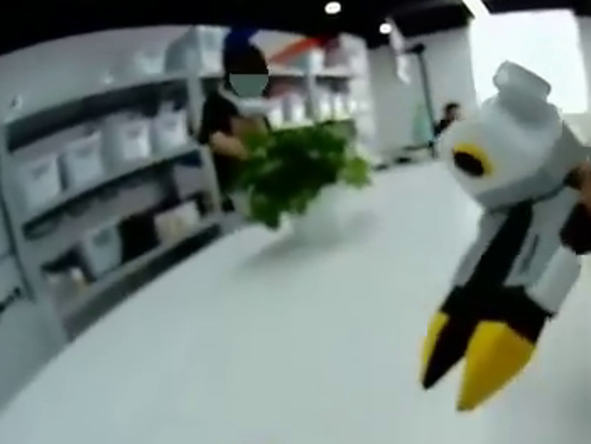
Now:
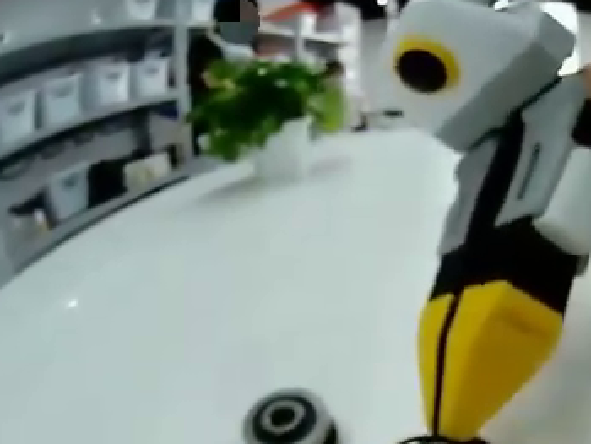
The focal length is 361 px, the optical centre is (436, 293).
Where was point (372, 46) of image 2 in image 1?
[381, 75]
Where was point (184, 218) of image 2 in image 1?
[241, 286]
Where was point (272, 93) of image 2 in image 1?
[308, 164]
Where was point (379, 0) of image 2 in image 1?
[381, 29]
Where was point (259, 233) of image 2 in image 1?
[322, 307]
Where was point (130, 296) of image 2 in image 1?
[219, 374]
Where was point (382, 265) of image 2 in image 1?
hidden
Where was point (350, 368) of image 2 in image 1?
[431, 431]
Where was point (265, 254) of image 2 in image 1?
[336, 330]
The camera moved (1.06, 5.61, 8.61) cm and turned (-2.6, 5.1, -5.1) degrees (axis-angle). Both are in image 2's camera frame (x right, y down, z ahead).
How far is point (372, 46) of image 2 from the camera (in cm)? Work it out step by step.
In image 1: (381, 75)
Lens distortion: too large to triangulate
Estimated depth ≈ 413.5 cm
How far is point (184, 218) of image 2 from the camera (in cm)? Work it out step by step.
In image 1: (241, 286)
Lens distortion: too large to triangulate
Estimated depth ≈ 53.2 cm
